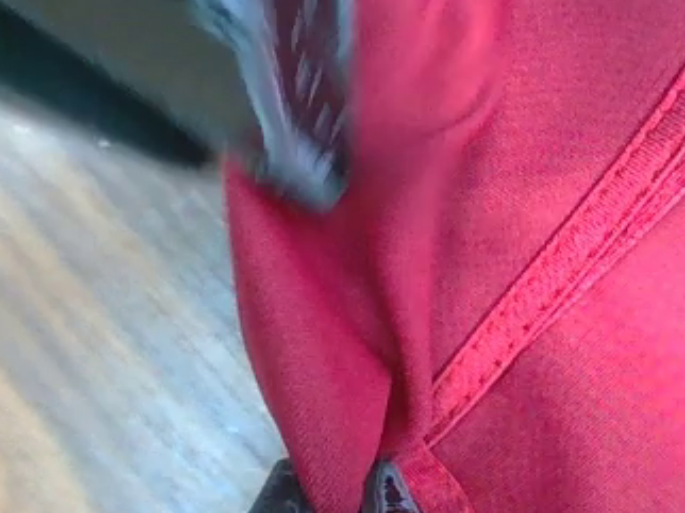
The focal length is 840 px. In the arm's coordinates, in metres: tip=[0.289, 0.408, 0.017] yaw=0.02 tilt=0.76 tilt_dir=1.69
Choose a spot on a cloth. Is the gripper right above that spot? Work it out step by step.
Cloth: pixel (656, 286)
Where the gripper would land: (343, 474)
Error right in the image ≈ 0.053 m
Error up in the image ≈ 0.034 m
Image right, in the arm's axes = (cos(yaw), sin(yaw)) = (cos(0.02), sin(0.02)) = (1.000, 0.020)
Image up, in the arm's axes = (-sin(yaw), cos(yaw)) = (-0.020, 1.000)
Move = error right × image right + error up × image up = 0.053 × (1.000, 0.020) + 0.034 × (-0.020, 1.000) = (0.052, 0.035) m
New position = tip + move = (0.289, 0.408) + (0.052, 0.035) = (0.341, 0.443) m
Length of the move = √(0.052² + 0.035²) = 0.063 m
Lined up (within 0.02 m)? 0.063 ≥ 0.02, so no
